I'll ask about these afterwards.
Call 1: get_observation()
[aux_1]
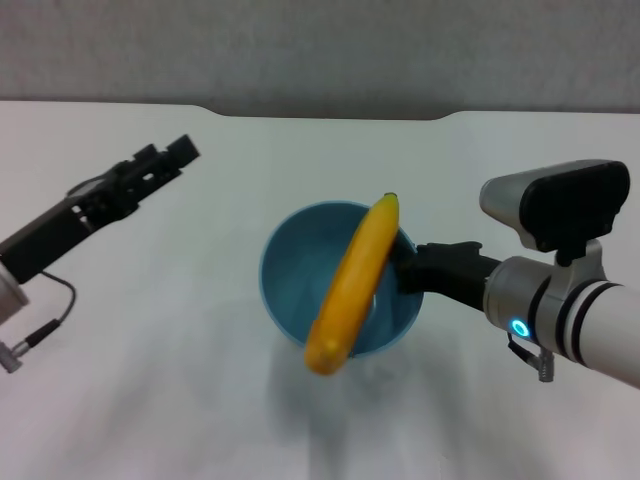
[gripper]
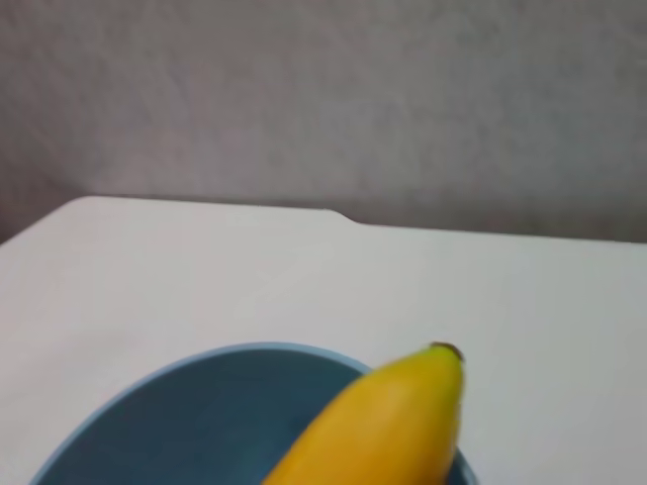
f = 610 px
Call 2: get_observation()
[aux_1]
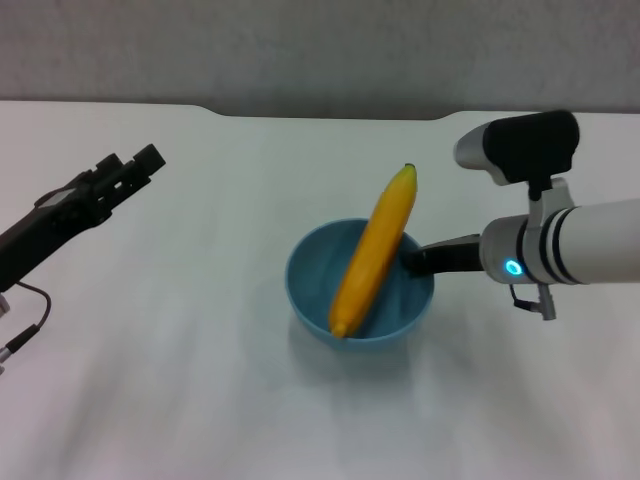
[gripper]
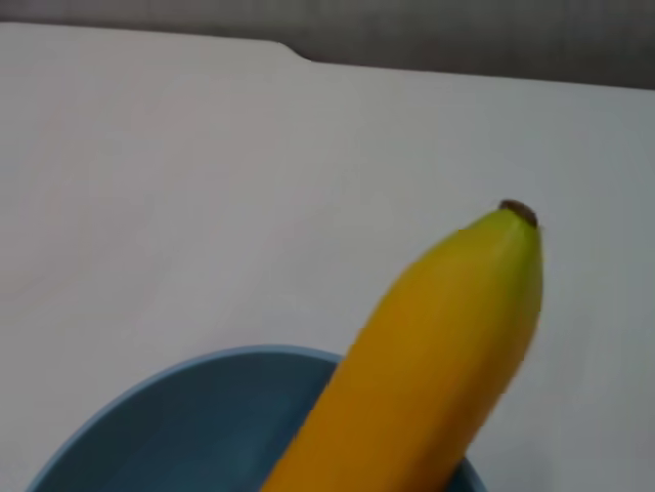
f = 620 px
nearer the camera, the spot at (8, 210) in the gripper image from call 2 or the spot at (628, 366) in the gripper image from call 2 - the spot at (628, 366) in the gripper image from call 2
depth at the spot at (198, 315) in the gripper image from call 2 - 13.5 inches
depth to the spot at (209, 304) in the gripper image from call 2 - 13.6 inches
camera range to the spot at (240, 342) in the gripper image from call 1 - 18.5 inches
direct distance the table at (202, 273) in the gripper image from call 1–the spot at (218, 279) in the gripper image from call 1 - 0.9 inches
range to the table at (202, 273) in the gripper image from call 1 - 22.4 inches
